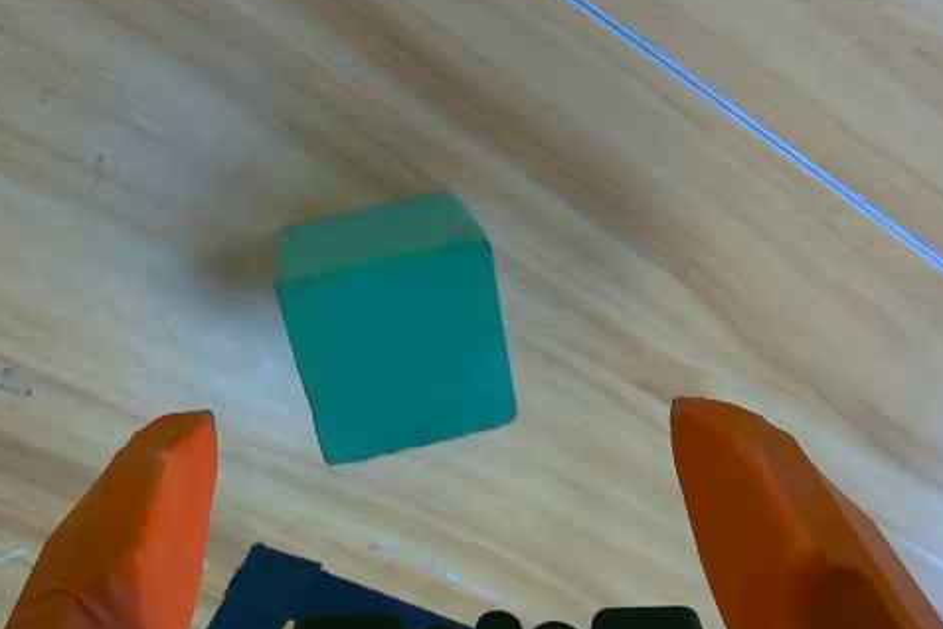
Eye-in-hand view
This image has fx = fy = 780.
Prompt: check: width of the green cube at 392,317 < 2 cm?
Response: no

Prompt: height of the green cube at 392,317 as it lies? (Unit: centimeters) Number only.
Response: 4.1

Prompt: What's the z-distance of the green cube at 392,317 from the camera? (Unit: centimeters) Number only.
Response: 14.5

